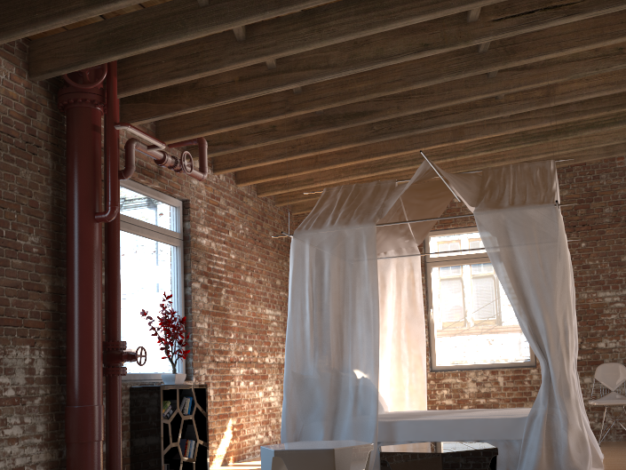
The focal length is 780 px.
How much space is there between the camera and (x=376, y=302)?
21.1 ft

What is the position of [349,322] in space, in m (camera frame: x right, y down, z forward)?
(0.31, 0.74, 6.53)

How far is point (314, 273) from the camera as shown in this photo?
261 inches

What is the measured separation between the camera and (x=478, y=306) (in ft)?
32.0

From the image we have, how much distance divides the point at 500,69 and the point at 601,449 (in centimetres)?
407

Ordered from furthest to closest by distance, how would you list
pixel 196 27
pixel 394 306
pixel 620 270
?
1. pixel 620 270
2. pixel 394 306
3. pixel 196 27

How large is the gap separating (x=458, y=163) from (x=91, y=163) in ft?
16.0

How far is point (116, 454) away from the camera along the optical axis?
583cm

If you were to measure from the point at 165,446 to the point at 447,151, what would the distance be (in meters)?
4.53

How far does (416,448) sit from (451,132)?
5.16 meters

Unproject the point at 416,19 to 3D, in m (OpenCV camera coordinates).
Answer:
(0.70, -1.46, 5.47)

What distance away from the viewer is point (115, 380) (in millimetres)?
5930

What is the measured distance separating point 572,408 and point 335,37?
3.24 meters

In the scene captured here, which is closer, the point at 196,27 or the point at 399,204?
the point at 196,27

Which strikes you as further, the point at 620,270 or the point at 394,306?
the point at 620,270

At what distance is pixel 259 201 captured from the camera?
9625mm

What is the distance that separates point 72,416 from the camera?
5475 mm

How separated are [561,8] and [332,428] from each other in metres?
3.64

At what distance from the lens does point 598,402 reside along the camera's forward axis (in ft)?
27.6

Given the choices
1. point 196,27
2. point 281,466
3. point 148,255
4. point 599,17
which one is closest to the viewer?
point 281,466

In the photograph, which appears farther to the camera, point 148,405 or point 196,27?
point 148,405

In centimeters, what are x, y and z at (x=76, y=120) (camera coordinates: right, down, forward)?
(-176, -85, 588)

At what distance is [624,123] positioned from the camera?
8258 mm
